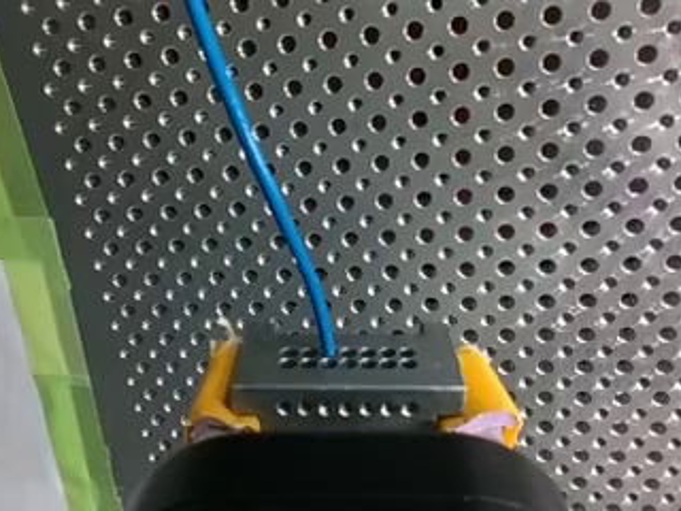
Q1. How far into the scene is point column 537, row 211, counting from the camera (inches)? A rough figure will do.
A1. approximately 13 in

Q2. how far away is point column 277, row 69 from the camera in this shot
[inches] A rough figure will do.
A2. approximately 12 in

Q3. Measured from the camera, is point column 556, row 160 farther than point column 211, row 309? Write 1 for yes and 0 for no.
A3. 0

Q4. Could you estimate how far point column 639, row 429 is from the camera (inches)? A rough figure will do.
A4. approximately 14 in

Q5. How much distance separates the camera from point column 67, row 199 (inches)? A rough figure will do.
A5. approximately 14 in

